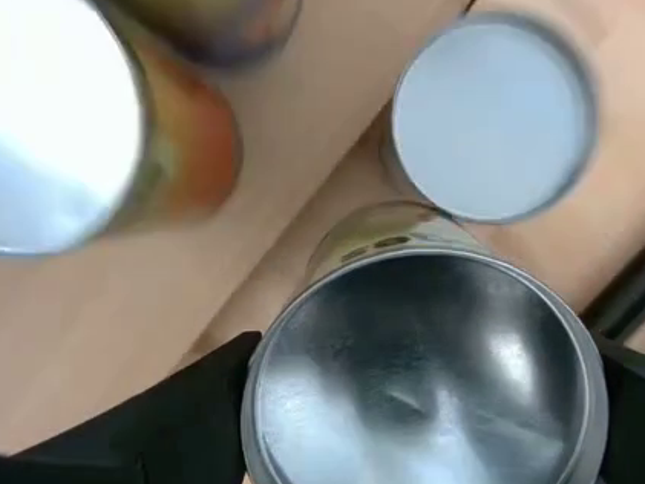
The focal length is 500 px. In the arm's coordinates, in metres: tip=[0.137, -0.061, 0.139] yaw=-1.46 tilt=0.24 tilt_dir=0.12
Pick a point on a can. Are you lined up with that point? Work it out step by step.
Can: at (425, 398)
Going straight down, the gripper lands at: (423, 348)
Error right in the image ≈ 0.000 m
Error up in the image ≈ -0.004 m
Image right, in the arm's axes = (cos(yaw), sin(yaw)) = (cos(-1.46), sin(-1.46)) = (0.111, -0.994)
Image up, in the arm's axes = (-sin(yaw), cos(yaw)) = (0.994, 0.111)
Move = error right × image right + error up × image up = 0.000 × (0.111, -0.994) + (-0.004) × (0.994, 0.111) = (-0.004, 0.000) m
Target = tip + move = (0.137, -0.061) + (-0.004, 0.000) = (0.133, -0.061) m
Distance to move = √((-0.004)² + 0.000²) = 0.004 m
Lined up (within 0.02 m)? 0.004 < 0.02, so yes
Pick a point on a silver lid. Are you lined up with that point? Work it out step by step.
Silver lid: at (495, 103)
Going straight down, the gripper lands at: (423, 348)
Error right in the image ≈ 0.028 m
Error up in the image ≈ 0.064 m
Image right, in the arm's axes = (cos(yaw), sin(yaw)) = (cos(-1.46), sin(-1.46)) = (0.111, -0.994)
Image up, in the arm's axes = (-sin(yaw), cos(yaw)) = (0.994, 0.111)
Move = error right × image right + error up × image up = 0.028 × (0.111, -0.994) + 0.064 × (0.994, 0.111) = (0.067, -0.021) m
Target = tip + move = (0.137, -0.061) + (0.067, -0.021) = (0.204, -0.082) m
Distance to move = √(0.067² + (-0.021)²) = 0.070 m
Lined up (within 0.02 m)? 0.070 ≥ 0.02, so no
